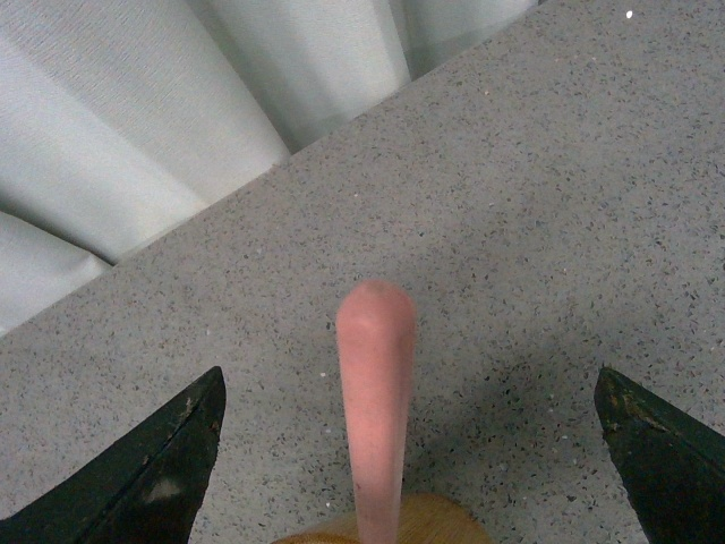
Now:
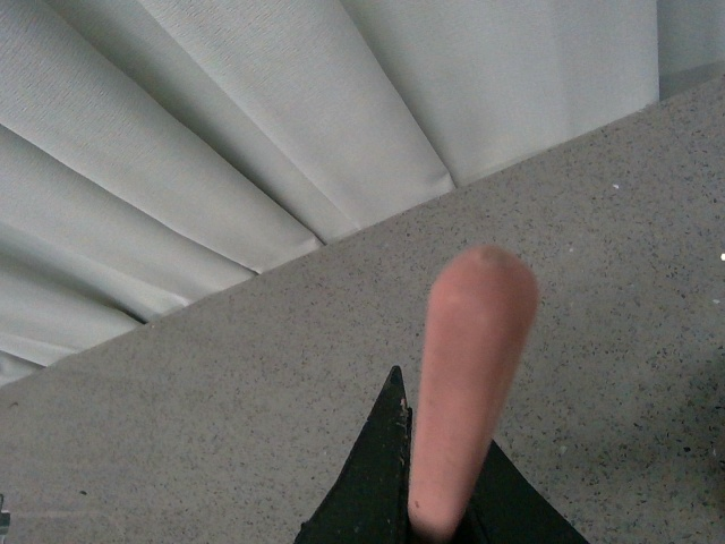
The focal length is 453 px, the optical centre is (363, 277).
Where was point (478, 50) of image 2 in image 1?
[30, 136]
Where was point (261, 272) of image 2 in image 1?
out of view
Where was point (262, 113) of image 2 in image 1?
out of view
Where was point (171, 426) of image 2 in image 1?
out of view
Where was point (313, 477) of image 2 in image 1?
out of view
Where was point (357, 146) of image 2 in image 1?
out of view
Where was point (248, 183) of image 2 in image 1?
out of view
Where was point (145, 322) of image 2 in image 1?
out of view
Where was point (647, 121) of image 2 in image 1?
[268, 184]
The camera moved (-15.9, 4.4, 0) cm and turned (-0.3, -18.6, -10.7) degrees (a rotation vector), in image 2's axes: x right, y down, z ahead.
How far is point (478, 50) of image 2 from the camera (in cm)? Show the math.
In image 1: (30, 136)
Lens distortion: small
Without the rotation = (30, 136) rotated by (0.3, 18.6, 10.7) degrees = (243, 116)
Disparity in x = 243 - 478 = -235 px
Pixels from centre = 243 - 363 = -120 px
Depth = (focal length · move right - pixels from centre · move ahead) / disparity = (453 · (-15.9) - (-120) · 0) / (-235) = (-7202.7 - 0) / (-235) = -7202.7 / (-235) = 30.6 cm
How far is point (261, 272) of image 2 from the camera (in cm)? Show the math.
In image 1: out of view, so can't triangulate
Estimated depth ≈ 47.1 cm
